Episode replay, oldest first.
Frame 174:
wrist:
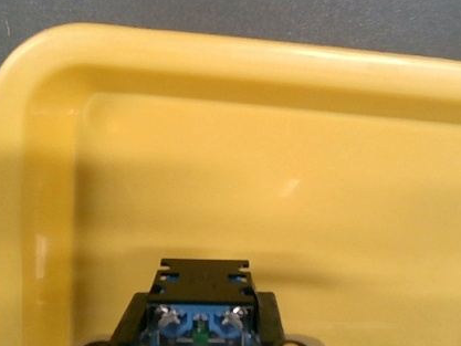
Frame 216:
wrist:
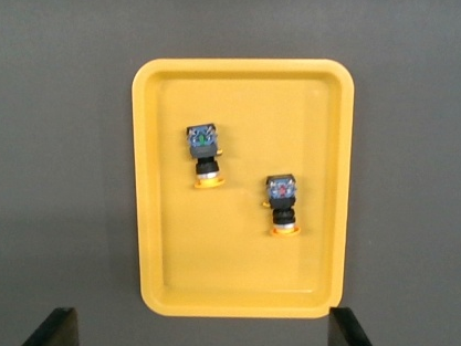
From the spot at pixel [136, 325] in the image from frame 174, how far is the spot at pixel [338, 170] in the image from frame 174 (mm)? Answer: 108
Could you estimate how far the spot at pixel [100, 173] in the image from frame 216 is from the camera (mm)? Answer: 568
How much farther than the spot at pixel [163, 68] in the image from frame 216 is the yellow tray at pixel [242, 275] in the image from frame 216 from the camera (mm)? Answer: 80
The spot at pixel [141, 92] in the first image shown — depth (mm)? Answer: 177
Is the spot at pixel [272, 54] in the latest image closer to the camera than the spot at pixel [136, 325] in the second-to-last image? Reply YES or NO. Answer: NO
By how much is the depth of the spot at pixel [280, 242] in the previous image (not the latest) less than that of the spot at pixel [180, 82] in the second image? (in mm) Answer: 341
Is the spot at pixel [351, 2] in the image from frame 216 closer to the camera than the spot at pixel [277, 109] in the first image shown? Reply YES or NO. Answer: NO
